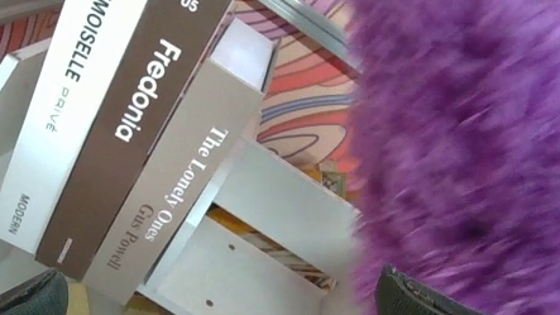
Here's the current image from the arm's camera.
Distance between end-effector fingertips and the bookshelf located at x=252, y=285?
a: 380 mm
b: 190 mm
a
